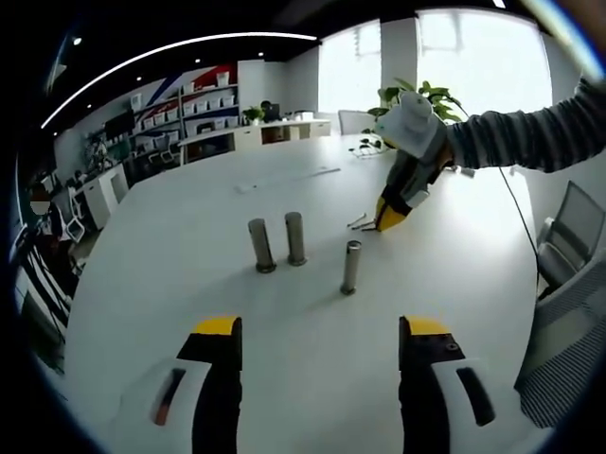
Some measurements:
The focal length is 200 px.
I want to know how far the metal pins seen at (350, 268) is from the camera.

18.8 centimetres

Work out whether the spot at (310, 186) or the spot at (247, 286) is the more distant one.

the spot at (310, 186)

Identify the one closer to the camera: the spot at (259, 125) or the spot at (308, 104).

the spot at (259, 125)

